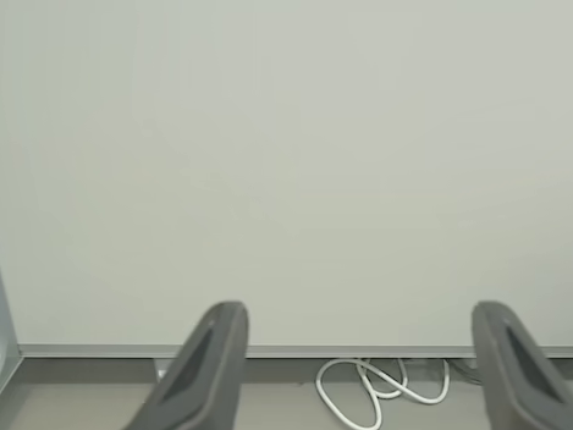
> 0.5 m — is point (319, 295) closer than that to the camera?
nope
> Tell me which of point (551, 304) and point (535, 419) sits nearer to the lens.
point (535, 419)
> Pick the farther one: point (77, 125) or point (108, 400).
point (108, 400)
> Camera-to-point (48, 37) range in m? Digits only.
0.662
